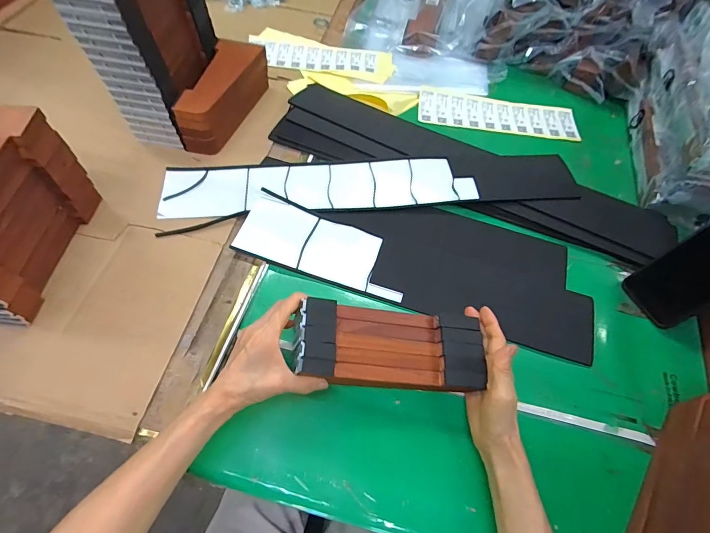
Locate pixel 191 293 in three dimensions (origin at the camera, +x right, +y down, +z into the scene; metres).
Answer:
(-0.212, 0.035, 0.477)

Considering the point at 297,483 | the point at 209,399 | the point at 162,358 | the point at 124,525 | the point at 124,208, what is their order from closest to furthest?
the point at 124,525 → the point at 209,399 → the point at 297,483 → the point at 162,358 → the point at 124,208

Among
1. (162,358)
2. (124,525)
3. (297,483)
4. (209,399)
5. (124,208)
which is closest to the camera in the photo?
(124,525)

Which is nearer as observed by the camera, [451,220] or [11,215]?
[11,215]

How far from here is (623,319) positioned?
49.4cm

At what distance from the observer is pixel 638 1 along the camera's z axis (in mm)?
656

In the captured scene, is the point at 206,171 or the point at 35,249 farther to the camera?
the point at 206,171

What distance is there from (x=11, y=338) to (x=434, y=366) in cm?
50.5

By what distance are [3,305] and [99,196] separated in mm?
198

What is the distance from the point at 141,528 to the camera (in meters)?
0.292

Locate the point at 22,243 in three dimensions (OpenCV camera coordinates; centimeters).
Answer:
(-38.8, -2.7, 42.7)

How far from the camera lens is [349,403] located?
0.418 metres

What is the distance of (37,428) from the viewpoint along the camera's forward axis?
3.230ft

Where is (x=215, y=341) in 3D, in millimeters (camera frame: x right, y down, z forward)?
(-172, 92, 449)

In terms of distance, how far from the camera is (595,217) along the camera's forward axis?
1.758 ft

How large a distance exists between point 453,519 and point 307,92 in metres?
0.690

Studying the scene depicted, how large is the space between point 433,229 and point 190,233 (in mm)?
350

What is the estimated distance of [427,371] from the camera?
393 mm

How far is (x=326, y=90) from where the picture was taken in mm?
702

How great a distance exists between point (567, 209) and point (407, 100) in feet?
1.165

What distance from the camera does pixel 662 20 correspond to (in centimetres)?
66.7

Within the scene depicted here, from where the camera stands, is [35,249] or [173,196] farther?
[173,196]

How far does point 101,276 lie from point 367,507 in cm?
43.0
